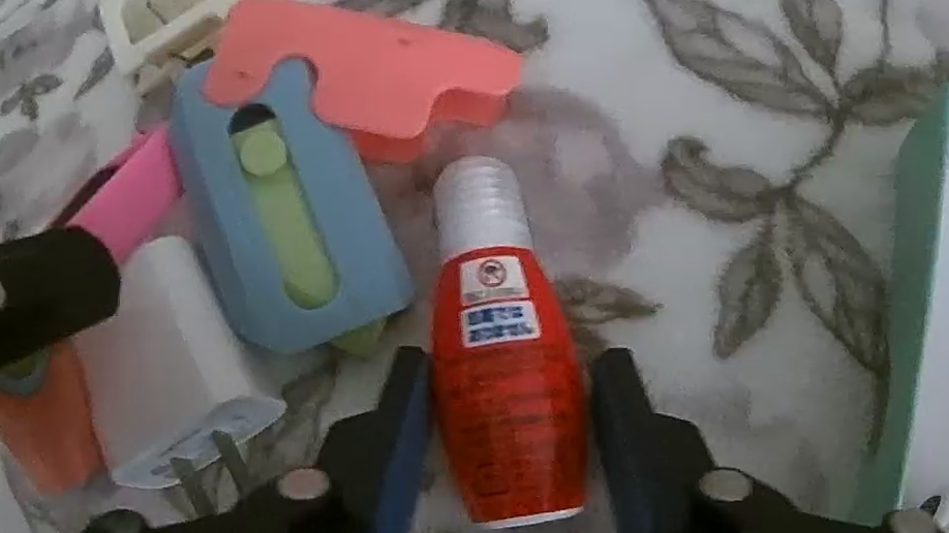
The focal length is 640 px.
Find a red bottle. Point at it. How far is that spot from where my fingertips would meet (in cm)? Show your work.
Where the fingertips would meet: pixel (510, 374), depth ≈ 12.9 cm
Red bottle: pixel (509, 381), depth ≈ 10.9 cm
Forward = object depth − fingertip depth = 10.9 − 12.9 = -2.0 cm
Right of the fingertips ≈ 0.0 cm
Down from the fingertips ≈ -0.4 cm
Total distance = √(forward² + right² + down²) = √((-2.0)² + 0.0² + (-0.4)²) = 2.0 cm
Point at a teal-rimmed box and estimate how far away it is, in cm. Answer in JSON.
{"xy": [922, 256], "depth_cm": 10.2}
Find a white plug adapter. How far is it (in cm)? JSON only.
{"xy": [177, 368], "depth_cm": 11.3}
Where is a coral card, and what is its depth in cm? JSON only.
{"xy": [371, 80], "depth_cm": 13.7}
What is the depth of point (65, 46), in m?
0.199
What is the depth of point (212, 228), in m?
0.125
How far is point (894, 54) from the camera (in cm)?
14.9
